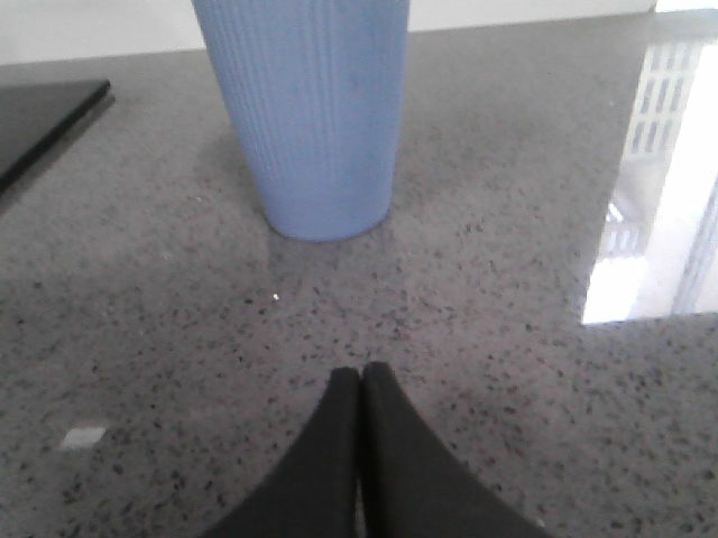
Need depth of the speckled stone counter @ column 505, row 369 from the camera. Spell it out. seventeen centimetres
Please give distance of the spot at column 195, row 230 from the speckled stone counter @ column 505, row 369. Spell it out. fifteen centimetres
Which one is closer up, the spot at column 195, row 230 or the spot at column 318, row 146? the spot at column 318, row 146
How far is the spot at column 220, row 358 located from the ribbed pale-blue cup @ column 315, row 113? Spell it out. nine centimetres
Guess how far the ribbed pale-blue cup @ column 315, row 113 is from the lens. Spell it out. eighteen centimetres
Estimate depth: the spot at column 383, row 510. Spell it out. seven centimetres
Give the depth of the spot at column 381, row 498 relative to the camera. Spell it out. seven centimetres
Tell me the distance from the viewpoint to the spot at column 107, row 480. Spell it out. fourteen centimetres
